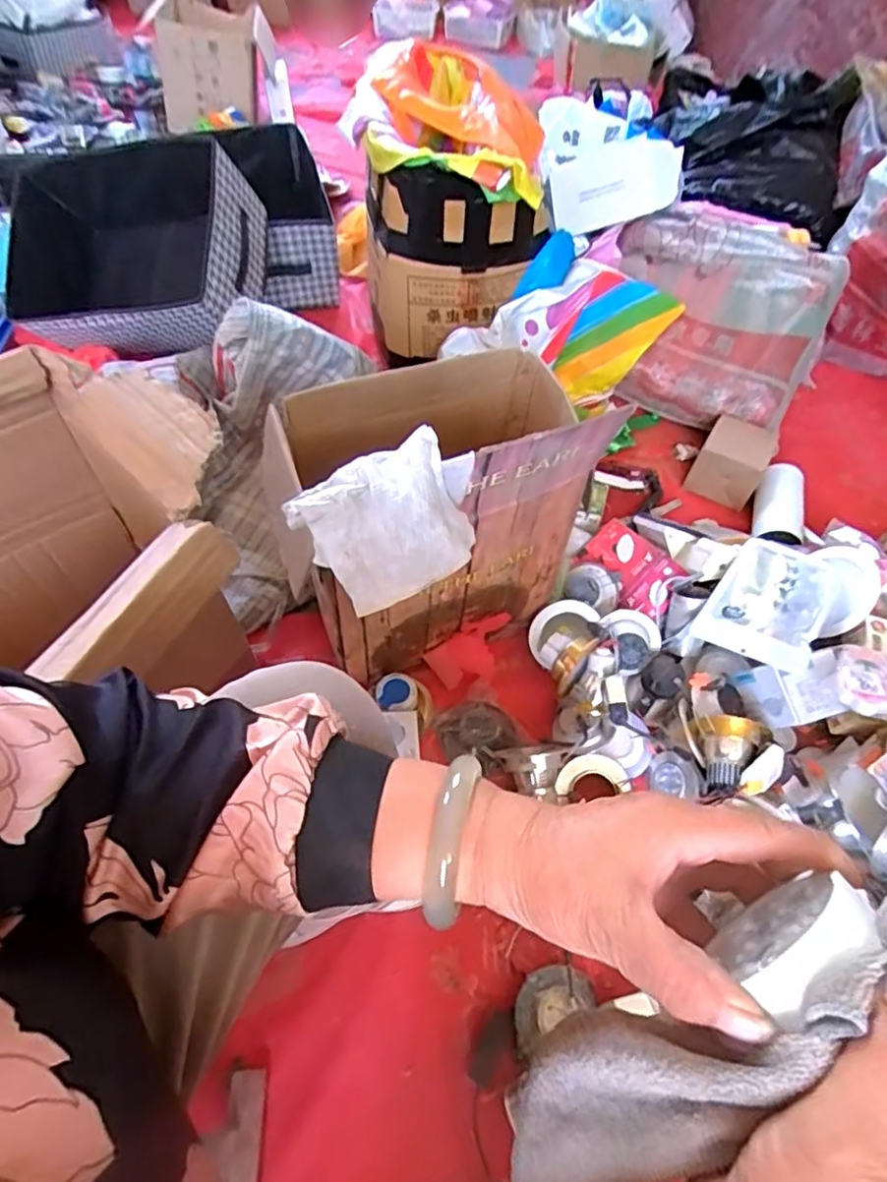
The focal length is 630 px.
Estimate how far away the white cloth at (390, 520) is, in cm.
51.2
